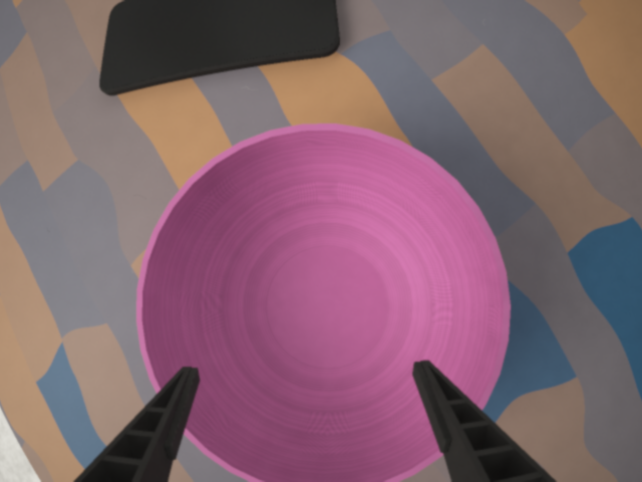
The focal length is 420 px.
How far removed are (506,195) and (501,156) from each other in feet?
0.071

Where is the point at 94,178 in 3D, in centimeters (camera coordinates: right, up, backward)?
(-14.4, 4.0, -23.8)

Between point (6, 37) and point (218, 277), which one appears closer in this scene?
point (218, 277)

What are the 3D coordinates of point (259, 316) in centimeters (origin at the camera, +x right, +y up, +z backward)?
(-3.2, -3.9, -21.3)

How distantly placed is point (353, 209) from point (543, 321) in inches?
4.67

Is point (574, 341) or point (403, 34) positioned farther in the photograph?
point (403, 34)

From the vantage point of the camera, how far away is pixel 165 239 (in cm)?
17.5

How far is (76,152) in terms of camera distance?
24.1 centimetres

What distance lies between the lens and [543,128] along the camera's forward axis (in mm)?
207

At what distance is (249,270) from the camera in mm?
213

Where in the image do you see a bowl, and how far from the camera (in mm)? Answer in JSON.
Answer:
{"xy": [321, 303], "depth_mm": 210}

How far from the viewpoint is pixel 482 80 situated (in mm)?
213

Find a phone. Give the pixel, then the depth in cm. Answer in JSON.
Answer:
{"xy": [210, 38], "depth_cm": 22.6}

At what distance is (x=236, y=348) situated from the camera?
20.6cm

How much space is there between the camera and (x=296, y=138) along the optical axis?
170 millimetres

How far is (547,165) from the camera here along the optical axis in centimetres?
20.5

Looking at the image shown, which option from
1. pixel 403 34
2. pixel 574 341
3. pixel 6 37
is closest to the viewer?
pixel 574 341

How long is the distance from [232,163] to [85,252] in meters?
0.132

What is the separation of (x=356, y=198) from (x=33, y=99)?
25.6cm
